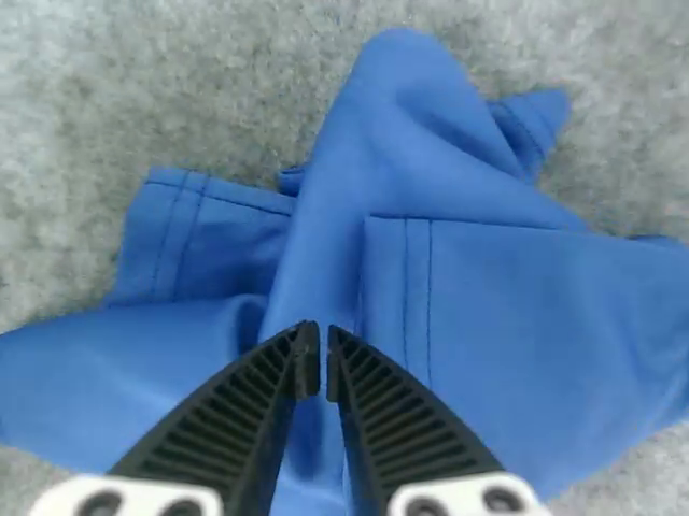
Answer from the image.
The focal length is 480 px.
- Does the spot at (x=487, y=130) lie beyond 22 centimetres of the camera? Answer yes or no.
= no
- Let me know the depth of the spot at (x=168, y=231). Use cm. A rough figure will do. Digits only.
= 15
- How far does the camera sit from the spot at (x=318, y=119) (cm)? A rough figure will do. Digits only.
= 15
